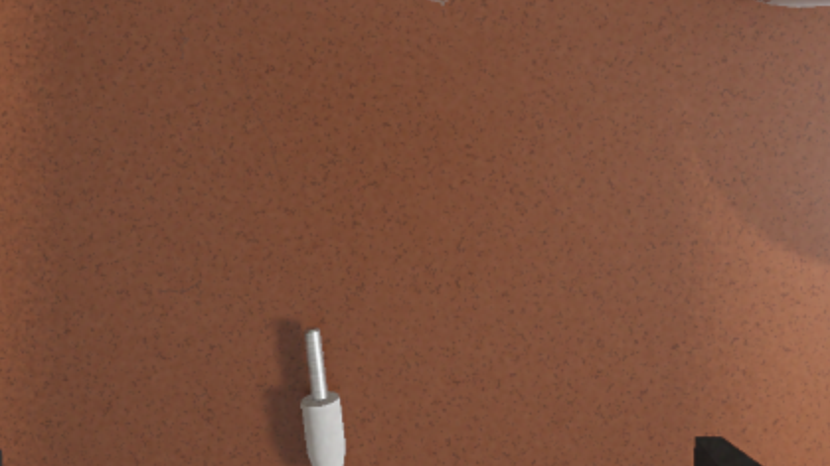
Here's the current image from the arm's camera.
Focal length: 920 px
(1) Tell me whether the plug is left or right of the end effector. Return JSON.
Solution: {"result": "left"}
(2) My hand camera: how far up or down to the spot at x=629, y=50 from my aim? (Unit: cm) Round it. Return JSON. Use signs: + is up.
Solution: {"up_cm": 6}
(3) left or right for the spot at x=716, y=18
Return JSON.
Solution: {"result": "right"}
